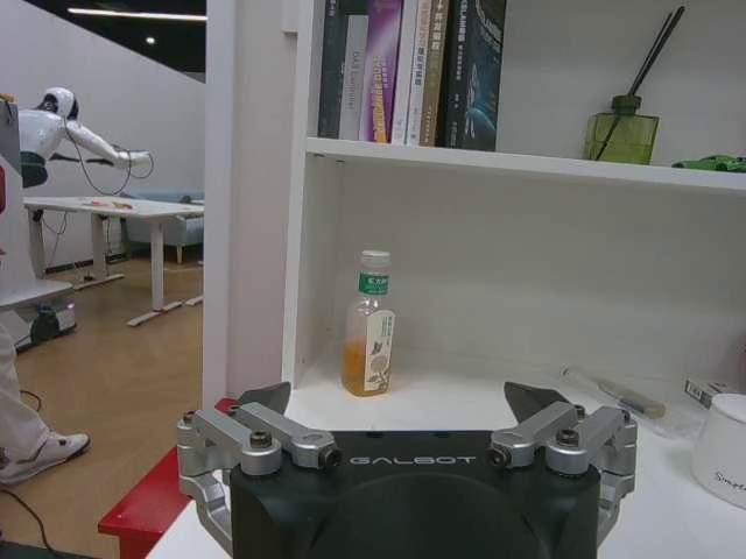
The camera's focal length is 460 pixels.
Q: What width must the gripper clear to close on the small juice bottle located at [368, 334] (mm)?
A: Roughly 65 mm
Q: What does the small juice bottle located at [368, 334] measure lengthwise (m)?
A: Roughly 0.203 m
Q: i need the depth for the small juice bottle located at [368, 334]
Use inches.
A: Roughly 24.7 in
